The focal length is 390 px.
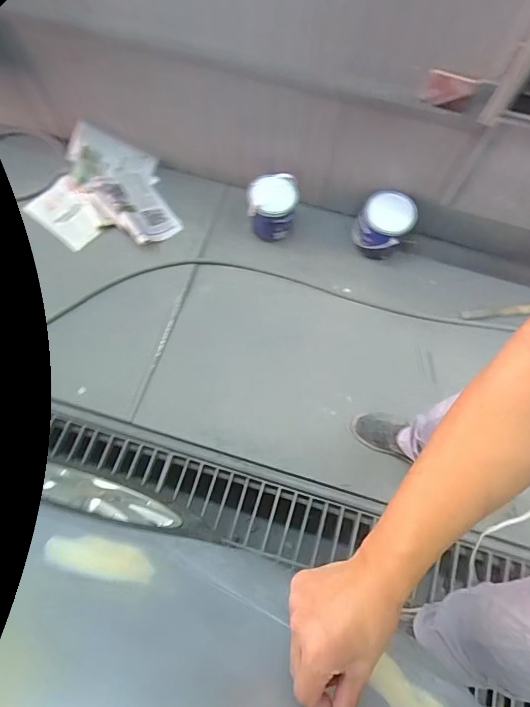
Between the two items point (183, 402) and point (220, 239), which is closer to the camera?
point (183, 402)

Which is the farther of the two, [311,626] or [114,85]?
[114,85]

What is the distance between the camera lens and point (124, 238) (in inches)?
49.92

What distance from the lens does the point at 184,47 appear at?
2.911ft

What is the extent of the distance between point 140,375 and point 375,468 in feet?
2.366

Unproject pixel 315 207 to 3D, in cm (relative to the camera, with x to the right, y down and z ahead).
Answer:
(16.8, -48.5, 129.8)

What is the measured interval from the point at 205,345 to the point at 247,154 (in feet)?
2.030

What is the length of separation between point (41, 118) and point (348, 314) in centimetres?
120.9

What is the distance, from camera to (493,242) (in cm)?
130.8

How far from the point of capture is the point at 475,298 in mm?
1230

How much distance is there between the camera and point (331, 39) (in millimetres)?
806

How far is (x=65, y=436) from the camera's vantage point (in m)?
1.098

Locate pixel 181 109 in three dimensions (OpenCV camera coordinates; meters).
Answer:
(-0.239, -0.702, 1.122)

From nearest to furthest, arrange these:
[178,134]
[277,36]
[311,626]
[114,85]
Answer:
[311,626] → [277,36] → [114,85] → [178,134]

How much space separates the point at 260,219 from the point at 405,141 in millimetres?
458

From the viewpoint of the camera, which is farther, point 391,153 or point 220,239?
point 220,239

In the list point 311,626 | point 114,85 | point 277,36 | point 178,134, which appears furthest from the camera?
point 178,134

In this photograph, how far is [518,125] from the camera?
853mm

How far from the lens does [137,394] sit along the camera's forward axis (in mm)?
1130

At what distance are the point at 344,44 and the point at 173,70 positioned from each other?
17.31 inches

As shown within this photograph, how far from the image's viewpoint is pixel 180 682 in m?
0.307

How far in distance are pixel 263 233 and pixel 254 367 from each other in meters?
0.440

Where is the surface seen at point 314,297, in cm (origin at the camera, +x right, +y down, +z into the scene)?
(16.0, -18.0, 125.8)
